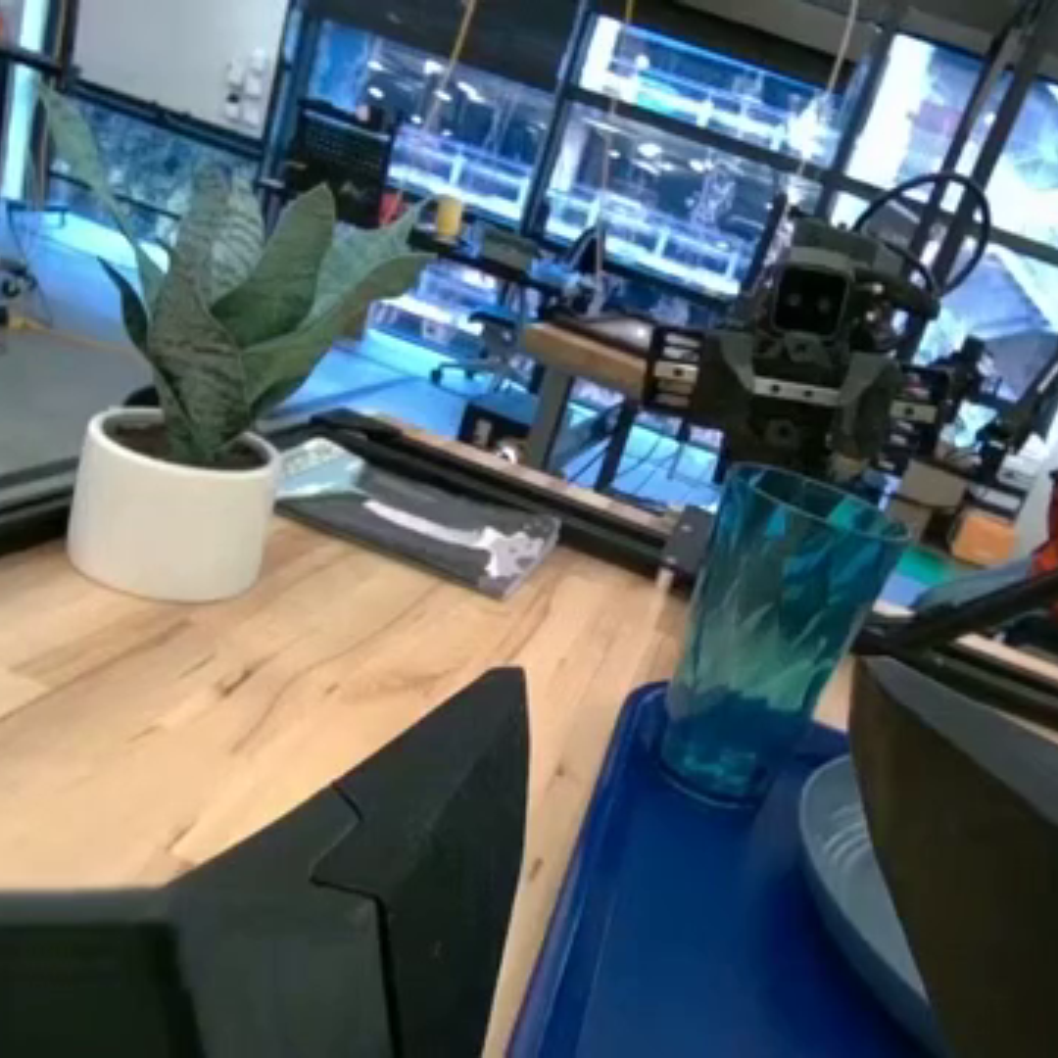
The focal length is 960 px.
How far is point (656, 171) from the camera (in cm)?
453.2
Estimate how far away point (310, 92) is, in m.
4.50
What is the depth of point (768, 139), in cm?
445.9
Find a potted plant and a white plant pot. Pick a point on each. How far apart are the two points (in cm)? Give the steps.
Potted plant: pixel (254, 298), depth ≈ 46.6 cm
White plant pot: pixel (168, 524), depth ≈ 48.2 cm
Gap across the image ≈ 12.1 cm
Depth gap = 48.2 − 46.6 = 1.6 cm
Total distance = √(gap across the image² + depth gap²) = √(12.1² + 1.6²) = 12.2 cm
